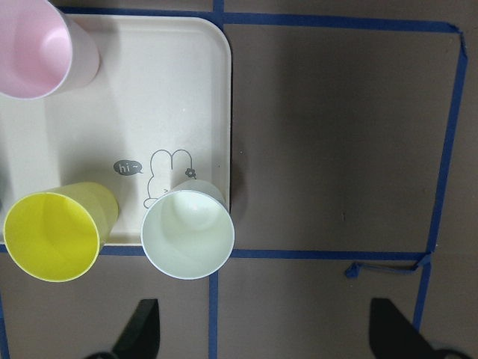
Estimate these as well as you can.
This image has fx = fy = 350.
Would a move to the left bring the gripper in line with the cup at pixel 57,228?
yep
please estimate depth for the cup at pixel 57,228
13.0 in
